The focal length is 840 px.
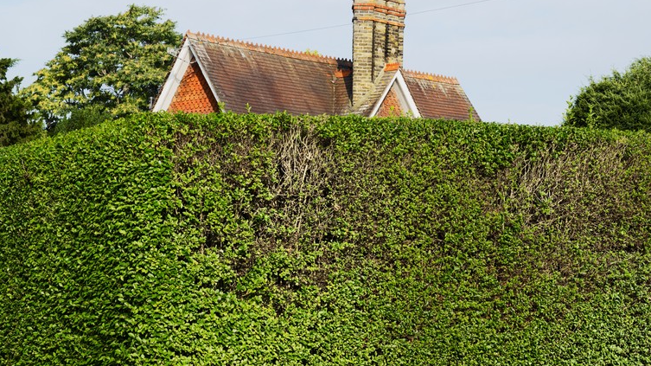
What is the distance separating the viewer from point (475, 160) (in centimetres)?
1021

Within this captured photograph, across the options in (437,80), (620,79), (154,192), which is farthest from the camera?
(437,80)

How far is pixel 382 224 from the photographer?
31.4 feet

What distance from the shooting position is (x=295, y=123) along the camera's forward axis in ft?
30.0

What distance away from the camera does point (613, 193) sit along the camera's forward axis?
1118 cm

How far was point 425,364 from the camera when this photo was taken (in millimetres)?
9752

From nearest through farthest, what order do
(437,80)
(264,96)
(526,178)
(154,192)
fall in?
(154,192) < (526,178) < (264,96) < (437,80)

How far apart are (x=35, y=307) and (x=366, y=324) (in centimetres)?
396

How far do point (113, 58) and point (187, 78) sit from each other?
27.0 m

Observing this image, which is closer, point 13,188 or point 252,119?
point 252,119

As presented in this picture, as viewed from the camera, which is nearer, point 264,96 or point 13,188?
point 13,188

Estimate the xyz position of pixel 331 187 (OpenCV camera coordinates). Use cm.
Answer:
(7, 5, 930)

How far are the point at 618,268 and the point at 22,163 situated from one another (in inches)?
308

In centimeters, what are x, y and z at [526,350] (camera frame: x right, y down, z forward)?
(248, 208, 1042)

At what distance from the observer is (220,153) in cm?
874

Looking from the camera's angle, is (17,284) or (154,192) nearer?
(154,192)

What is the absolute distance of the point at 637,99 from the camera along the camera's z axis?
18120mm

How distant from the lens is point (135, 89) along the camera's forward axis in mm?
50001

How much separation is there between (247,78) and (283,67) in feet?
5.98

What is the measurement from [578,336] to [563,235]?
1.33 metres

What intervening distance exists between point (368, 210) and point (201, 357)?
2.46 m

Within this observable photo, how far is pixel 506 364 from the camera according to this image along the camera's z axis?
1024cm

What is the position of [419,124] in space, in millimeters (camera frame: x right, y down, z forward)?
(1115, -696, 9948)
